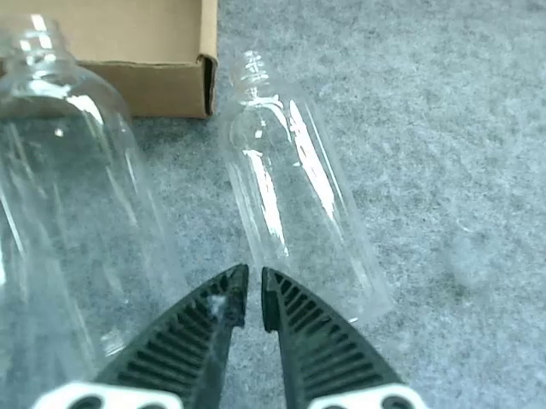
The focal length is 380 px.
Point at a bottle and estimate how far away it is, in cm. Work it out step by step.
Position in the image: (299, 212)
Endpoints: (239, 212), (342, 173)
Size in the image = √((342 - 239)² + (212 - 173)²) = 110 px
Physical size ≈ 5.0 cm
Distance = focal length × physical size / size in the image = 380 × 5.0 / 110 = 17.3 cm
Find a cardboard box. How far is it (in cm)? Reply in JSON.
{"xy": [152, 47], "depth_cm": 18.0}
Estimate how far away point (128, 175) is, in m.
0.160
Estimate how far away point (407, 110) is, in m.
0.190
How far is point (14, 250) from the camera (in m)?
0.145
